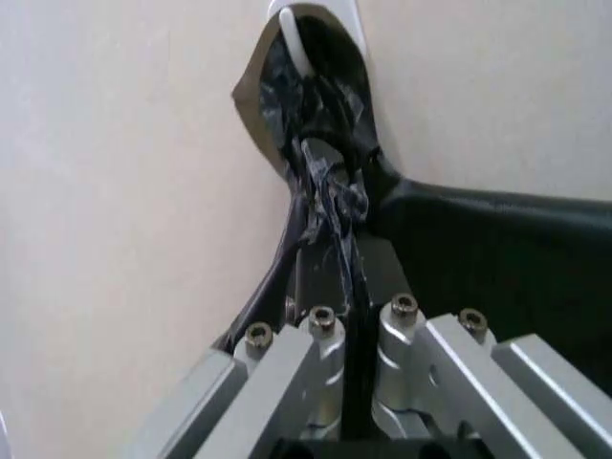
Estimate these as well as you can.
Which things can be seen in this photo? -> Gripper, black plastic, white hook, pale surface
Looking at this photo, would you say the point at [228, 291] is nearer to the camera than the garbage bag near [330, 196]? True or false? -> False.
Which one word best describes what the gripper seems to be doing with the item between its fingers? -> Holding
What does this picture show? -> A metal robot gripper is at a bunched-up piece of black plastic that hangs from a white hook in front of a pale, plain surface.
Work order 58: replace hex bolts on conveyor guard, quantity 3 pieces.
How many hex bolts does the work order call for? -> 3 pieces
